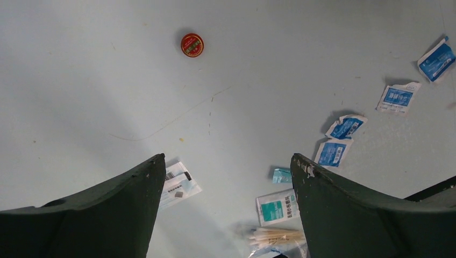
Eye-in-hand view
What horizontal direction, left or right, takes the tin at [192, 44] to the swab pack in this picture?
a) right
b) left

a) right

As seen in the frame, should the tin at [192, 44] be carried up or down to reach the swab pack?
a) up
b) down

b) down

When the swab pack is moved over to the tin at [192, 44], does it end up farther from the camera or closer to it?
a) farther
b) closer

b) closer

